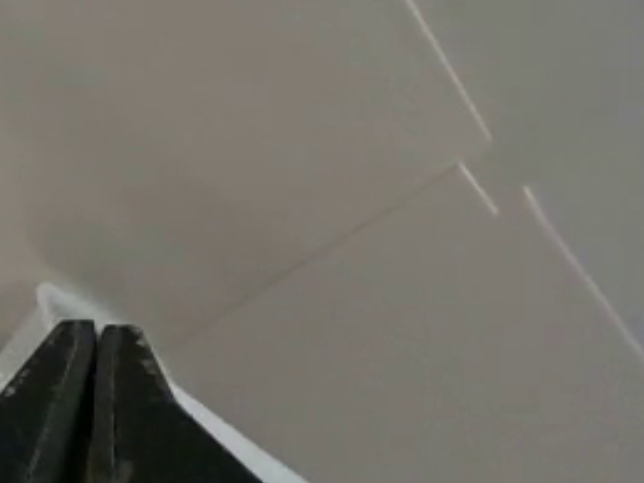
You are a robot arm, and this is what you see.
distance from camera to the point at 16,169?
815 millimetres.

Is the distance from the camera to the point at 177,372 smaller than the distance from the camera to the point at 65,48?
Nope.

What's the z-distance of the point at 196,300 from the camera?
1091 millimetres.

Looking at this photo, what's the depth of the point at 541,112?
1019 millimetres.

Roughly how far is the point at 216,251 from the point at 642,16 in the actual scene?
469 millimetres.

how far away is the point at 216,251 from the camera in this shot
1030 millimetres.

